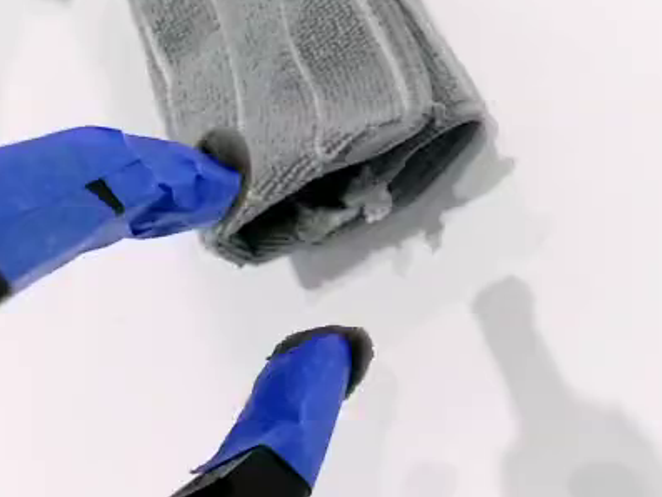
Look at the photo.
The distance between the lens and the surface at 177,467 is 34 centimetres.
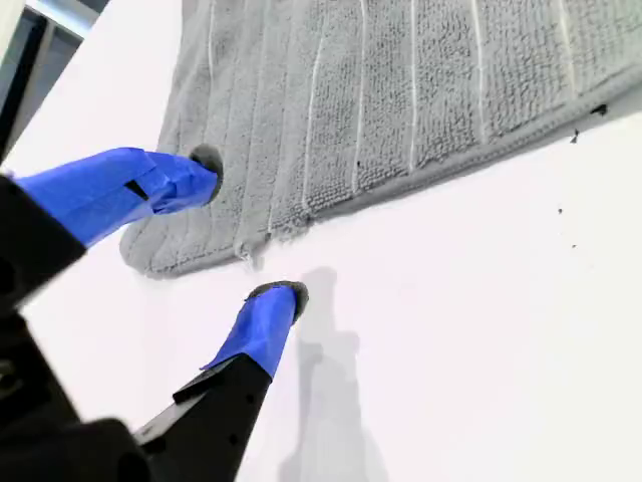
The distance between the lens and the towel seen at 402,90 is 16 centimetres.
